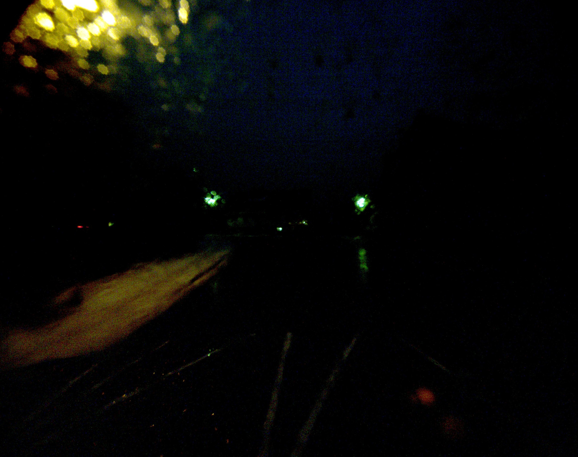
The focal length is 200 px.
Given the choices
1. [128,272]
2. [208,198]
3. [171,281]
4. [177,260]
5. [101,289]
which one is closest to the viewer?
[101,289]

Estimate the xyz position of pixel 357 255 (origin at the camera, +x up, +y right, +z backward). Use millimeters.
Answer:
(-1300, 3596, -10778)

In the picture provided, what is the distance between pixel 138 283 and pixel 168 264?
2.74 metres

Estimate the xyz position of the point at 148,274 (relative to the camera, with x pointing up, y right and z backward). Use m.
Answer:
(-1.42, -4.57, -6.53)

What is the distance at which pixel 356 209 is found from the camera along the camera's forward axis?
5775cm

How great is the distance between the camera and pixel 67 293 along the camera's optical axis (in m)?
5.02

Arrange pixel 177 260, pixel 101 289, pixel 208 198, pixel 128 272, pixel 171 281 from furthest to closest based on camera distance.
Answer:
pixel 208 198 → pixel 177 260 → pixel 128 272 → pixel 171 281 → pixel 101 289

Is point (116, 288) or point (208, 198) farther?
point (208, 198)

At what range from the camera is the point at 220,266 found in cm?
892

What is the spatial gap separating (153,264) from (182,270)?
5.98 feet

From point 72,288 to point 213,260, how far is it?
488 centimetres

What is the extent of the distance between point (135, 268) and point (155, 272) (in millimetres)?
901

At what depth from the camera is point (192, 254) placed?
36.8 feet

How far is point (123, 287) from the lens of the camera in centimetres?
534

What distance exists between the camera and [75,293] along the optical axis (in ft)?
16.7

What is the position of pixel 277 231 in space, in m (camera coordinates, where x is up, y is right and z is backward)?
(-0.19, -2.33, -39.11)

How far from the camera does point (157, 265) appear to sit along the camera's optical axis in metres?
8.17

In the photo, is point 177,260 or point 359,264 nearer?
point 359,264

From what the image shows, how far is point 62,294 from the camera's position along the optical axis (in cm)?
480

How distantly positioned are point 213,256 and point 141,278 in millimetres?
4856

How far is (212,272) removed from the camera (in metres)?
7.66

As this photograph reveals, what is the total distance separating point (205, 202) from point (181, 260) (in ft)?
119

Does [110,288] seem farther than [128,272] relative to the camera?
No
